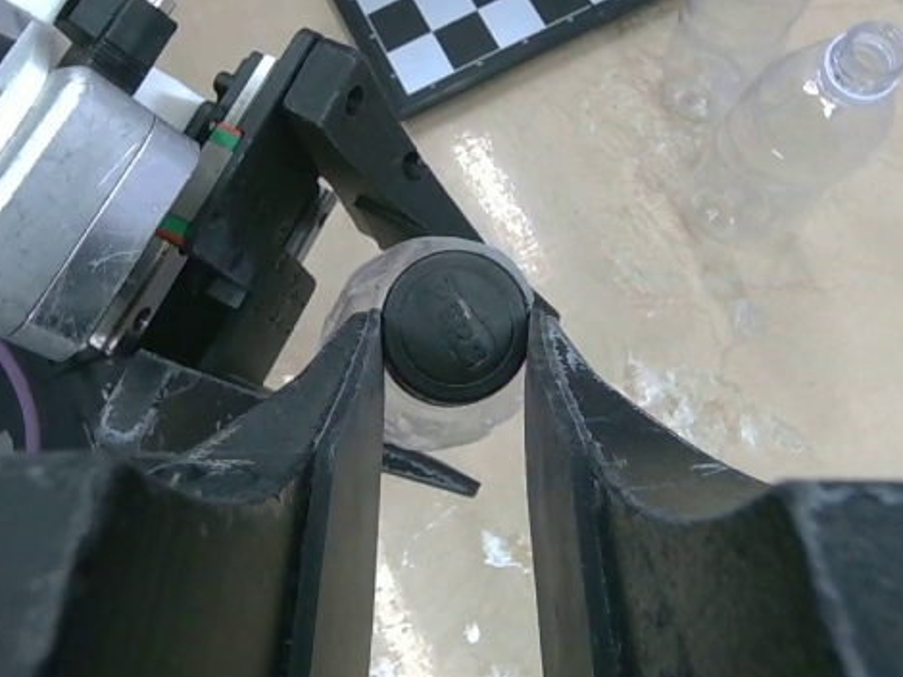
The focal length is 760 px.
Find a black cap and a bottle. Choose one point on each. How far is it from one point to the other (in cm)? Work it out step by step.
Black cap: at (458, 306), depth ≈ 14.4 cm
Bottle: at (813, 118), depth ≈ 33.3 cm
Difference across the image ≈ 17.0 cm
Depth difference = 33.3 - 14.4 = 18.9 cm
Distance = √(difference across the image² + depth difference²) = √(17.0² + 18.9²) = 25.4 cm
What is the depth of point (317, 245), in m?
0.509
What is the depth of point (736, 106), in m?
0.380
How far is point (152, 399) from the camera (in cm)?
15.9
